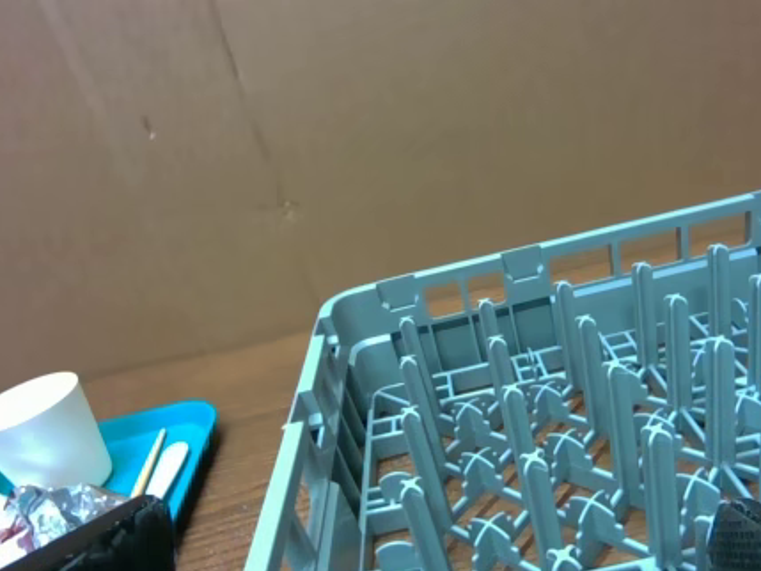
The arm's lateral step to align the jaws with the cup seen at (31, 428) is 28.1 cm to the left.
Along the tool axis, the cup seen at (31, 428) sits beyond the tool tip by 24.8 cm.
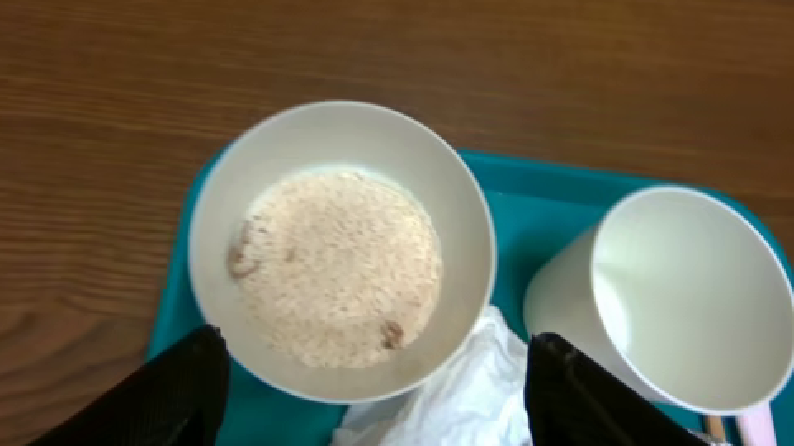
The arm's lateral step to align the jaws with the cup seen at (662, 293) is 12.1 cm to the right.
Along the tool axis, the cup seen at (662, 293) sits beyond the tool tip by 10.9 cm.
